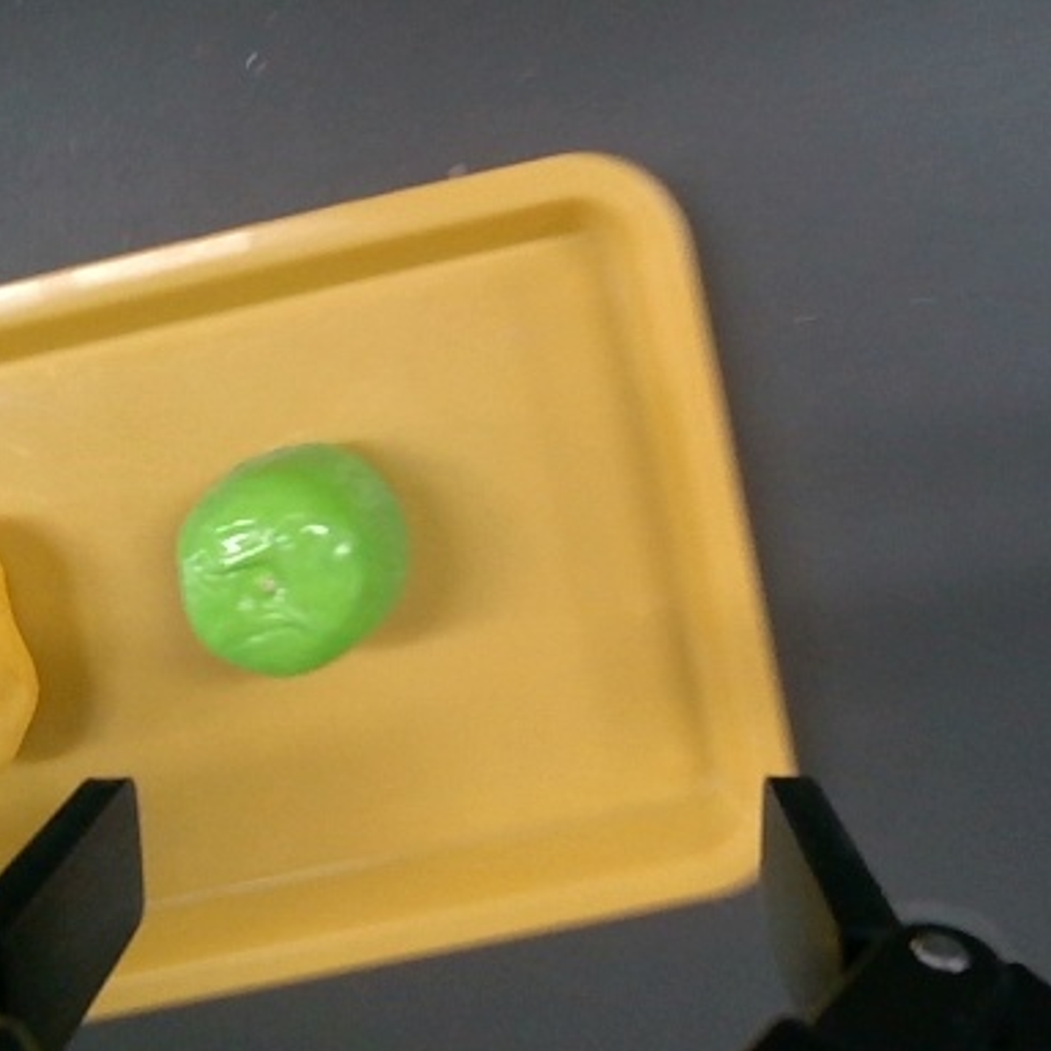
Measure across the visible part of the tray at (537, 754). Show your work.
True size ≈ 25.6 cm
Edge pixels: (189, 242), (351, 966)
Apparent size = √((351 − 189)² + (966 − 242)²) = 742 px
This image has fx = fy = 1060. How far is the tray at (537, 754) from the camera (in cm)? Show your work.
Distance from the camera = focal length × true size ÷ apparent size = 1060 × 25.6 ÷ 742 = 36.6 cm
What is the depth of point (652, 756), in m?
0.395
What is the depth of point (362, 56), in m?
0.369
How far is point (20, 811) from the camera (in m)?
0.398
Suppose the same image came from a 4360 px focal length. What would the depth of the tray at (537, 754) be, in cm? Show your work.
Distance from the camera = focal length × true size ÷ apparent size = 4360 × 25.6 ÷ 742 = 150.4 cm
